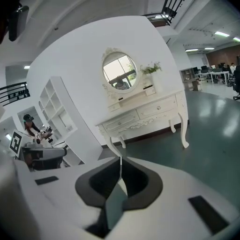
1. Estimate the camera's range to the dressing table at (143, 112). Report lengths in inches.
It's about 25.3 in away.
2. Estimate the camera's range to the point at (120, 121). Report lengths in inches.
It's about 27.6 in away.
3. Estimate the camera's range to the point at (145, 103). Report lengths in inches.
It's about 23.7 in away.
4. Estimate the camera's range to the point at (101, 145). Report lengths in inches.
It's about 60.0 in away.
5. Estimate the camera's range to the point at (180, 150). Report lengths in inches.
It's about 28.0 in away.
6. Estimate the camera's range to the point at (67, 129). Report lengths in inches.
It's about 57.8 in away.
